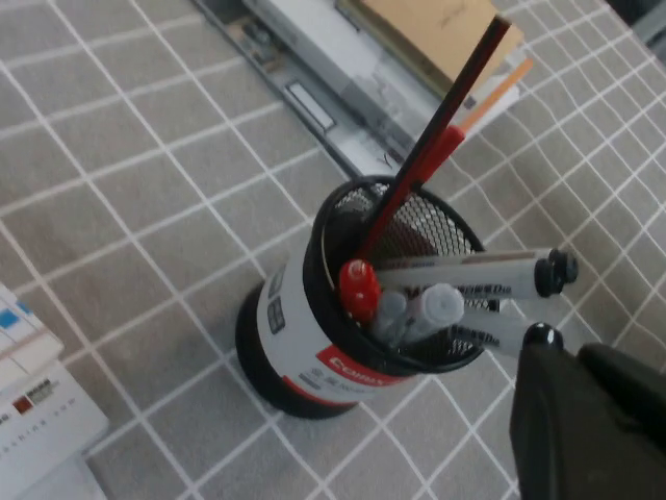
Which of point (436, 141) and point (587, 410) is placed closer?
point (587, 410)

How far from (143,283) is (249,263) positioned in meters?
0.059

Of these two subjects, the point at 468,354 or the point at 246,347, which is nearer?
the point at 468,354

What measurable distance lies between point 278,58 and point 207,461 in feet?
0.867

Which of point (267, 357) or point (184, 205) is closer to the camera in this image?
point (267, 357)

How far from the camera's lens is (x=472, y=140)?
0.481m

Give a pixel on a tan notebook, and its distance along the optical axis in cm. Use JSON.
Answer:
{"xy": [416, 31], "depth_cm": 45.2}

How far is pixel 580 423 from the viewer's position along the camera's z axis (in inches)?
3.22

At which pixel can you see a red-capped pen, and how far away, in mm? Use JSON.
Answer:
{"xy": [356, 289], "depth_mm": 228}

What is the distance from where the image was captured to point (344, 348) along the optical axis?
0.782 feet

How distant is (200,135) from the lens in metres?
0.365

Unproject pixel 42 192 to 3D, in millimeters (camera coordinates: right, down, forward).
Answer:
(-137, -32, 306)

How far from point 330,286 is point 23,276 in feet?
0.477

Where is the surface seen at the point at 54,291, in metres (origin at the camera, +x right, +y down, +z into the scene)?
(-0.123, 0.015, 0.287)

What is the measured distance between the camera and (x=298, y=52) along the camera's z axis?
1.401 feet

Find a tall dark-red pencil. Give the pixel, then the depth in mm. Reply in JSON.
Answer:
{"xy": [442, 125], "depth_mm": 243}

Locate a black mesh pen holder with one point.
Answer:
(313,333)

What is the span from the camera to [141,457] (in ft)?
0.892

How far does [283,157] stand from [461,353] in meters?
0.188

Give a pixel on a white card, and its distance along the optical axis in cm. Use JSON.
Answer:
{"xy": [31, 411], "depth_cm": 25.9}

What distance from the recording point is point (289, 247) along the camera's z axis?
35.8 cm

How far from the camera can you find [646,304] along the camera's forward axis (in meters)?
0.488
